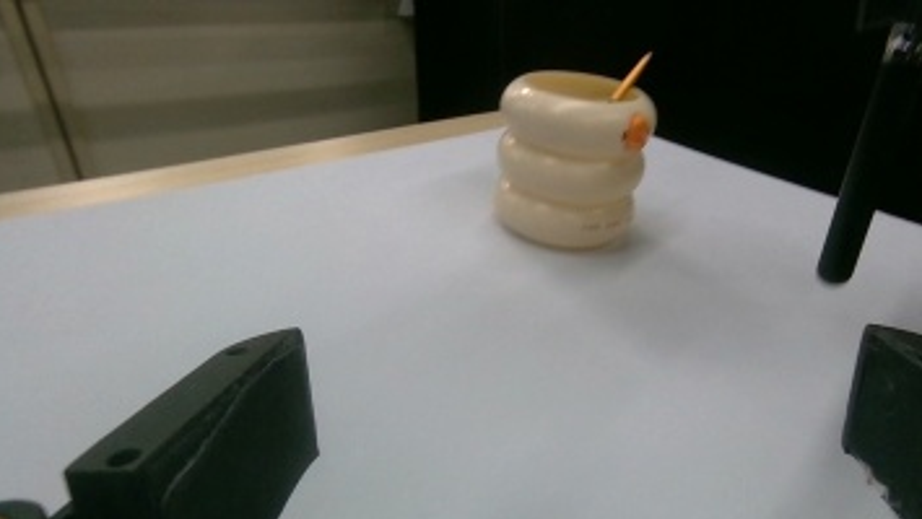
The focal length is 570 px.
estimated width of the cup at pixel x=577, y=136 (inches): 3.7
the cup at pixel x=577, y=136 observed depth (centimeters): 33.9
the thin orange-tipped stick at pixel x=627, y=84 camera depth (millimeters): 377
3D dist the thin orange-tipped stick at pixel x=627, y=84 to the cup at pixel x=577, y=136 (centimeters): 7.1
